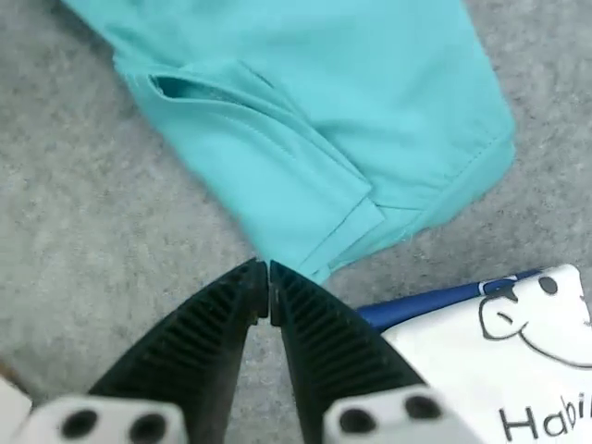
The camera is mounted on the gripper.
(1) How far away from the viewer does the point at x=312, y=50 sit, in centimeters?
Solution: 19.7
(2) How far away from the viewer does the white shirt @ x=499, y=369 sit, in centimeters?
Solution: 22.5
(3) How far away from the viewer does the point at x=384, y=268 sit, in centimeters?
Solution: 24.6
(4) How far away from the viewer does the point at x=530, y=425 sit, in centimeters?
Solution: 23.1
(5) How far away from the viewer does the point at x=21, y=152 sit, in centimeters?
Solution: 20.0
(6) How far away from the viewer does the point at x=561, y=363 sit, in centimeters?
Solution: 23.0
